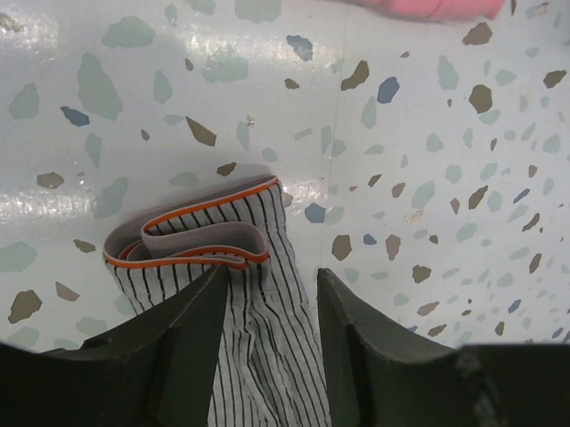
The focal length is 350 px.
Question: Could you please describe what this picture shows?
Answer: A dark two-fingered gripper is over a folded, striped piece of fabric with orange edging on a speckled, terrazzo-patterned surface, with part of a pink object at the top edge.

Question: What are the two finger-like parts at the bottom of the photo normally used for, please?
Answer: Gripping and picking up objects

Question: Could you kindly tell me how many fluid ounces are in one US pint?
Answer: There are 16 US fluid ounces in one US pint.

Question: Quick check: how far is point (402,256) from point (144,268), in mm? No need to be exact.
Answer: Roughly 173 mm.

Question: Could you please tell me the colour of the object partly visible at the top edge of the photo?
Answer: Pink

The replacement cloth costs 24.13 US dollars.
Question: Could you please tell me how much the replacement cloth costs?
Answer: The replacement cloth costs 24.13 US dollars.

